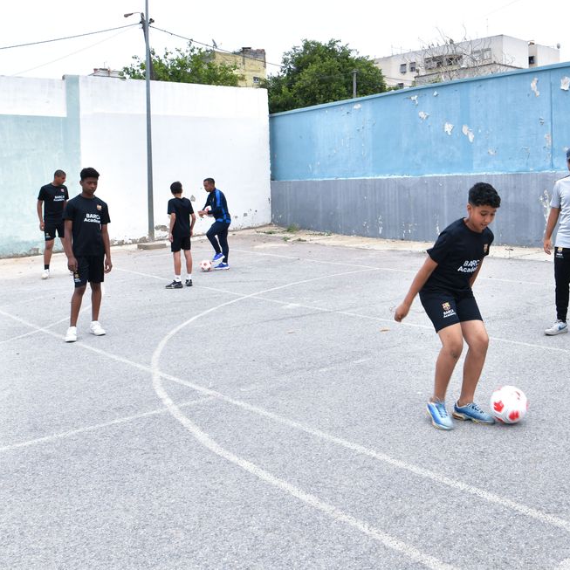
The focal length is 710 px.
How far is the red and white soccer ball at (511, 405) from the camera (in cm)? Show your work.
Edges: (508, 385), (508, 424)
Real size ≈ 27.4 cm
Size in the image = 424 - 385 = 39 px
Depth = focal length × real size / size in the image = 710 × 27.4 / 39 = 498.8 cm
